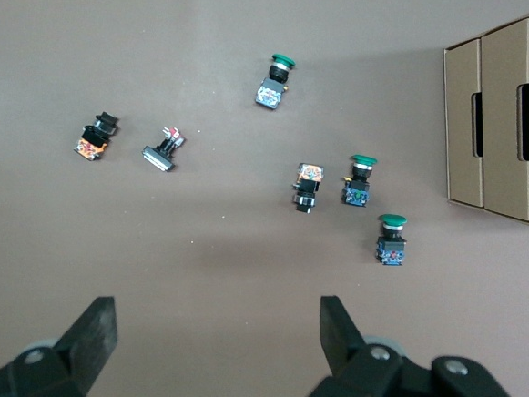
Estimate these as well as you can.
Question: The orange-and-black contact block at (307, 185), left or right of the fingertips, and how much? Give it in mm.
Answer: right by 121mm

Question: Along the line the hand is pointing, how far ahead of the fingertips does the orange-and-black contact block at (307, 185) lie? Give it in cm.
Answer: 39.5cm

